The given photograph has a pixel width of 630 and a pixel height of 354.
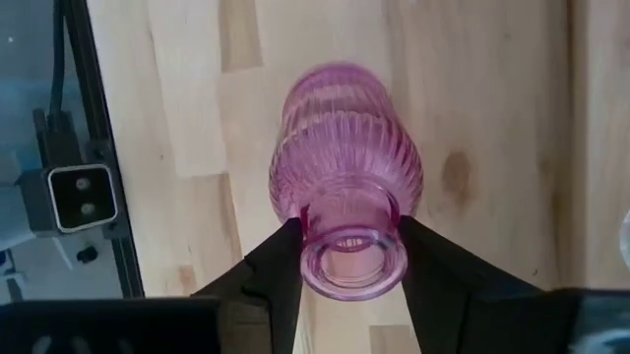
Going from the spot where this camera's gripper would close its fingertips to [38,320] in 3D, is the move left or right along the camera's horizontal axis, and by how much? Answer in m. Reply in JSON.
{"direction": "left", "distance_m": 0.042}

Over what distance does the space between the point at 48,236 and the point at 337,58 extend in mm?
225

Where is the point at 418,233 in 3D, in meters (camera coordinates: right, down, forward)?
(0.028, 0.016, 0.091)

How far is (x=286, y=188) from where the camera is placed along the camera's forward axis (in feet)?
0.40

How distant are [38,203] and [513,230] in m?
0.30

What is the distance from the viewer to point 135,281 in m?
0.27

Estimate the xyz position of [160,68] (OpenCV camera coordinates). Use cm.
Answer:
(-11.8, -8.0, 23.4)

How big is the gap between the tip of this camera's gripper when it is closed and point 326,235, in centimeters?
1.6

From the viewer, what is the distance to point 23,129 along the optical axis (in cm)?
24.7

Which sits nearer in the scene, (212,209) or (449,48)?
(449,48)

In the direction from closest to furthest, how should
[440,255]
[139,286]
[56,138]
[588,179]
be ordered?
1. [440,255]
2. [588,179]
3. [56,138]
4. [139,286]

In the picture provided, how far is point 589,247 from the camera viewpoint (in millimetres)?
150

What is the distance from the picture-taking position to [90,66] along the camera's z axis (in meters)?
0.24

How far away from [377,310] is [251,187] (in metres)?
0.12

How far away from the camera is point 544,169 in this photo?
18.9 centimetres

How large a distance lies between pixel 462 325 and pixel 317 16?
0.647 feet

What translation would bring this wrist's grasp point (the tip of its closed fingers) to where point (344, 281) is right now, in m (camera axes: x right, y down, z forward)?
(-0.003, 0.014, -0.010)

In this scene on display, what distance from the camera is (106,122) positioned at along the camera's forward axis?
0.25 metres

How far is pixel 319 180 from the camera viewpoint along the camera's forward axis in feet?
0.38

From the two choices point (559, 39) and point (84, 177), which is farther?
point (84, 177)

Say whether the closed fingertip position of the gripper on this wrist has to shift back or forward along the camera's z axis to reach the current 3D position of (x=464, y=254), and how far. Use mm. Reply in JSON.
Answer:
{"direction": "back", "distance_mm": 32}

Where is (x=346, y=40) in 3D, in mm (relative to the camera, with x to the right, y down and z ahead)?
(16, -87, 204)

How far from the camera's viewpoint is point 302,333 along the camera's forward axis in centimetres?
23.9

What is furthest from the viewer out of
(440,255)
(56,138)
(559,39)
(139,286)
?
(139,286)

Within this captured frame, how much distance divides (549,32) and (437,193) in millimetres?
110

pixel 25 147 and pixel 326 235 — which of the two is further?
pixel 25 147

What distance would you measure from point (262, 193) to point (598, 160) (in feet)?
0.62
